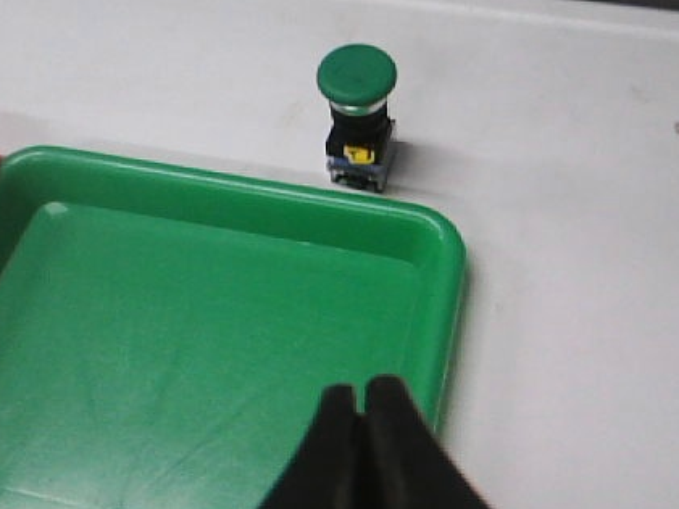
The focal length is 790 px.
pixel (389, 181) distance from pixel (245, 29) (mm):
149
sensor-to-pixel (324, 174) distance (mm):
434
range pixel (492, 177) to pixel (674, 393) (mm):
142
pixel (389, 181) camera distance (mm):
430
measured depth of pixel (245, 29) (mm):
497
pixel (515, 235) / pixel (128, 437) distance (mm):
212
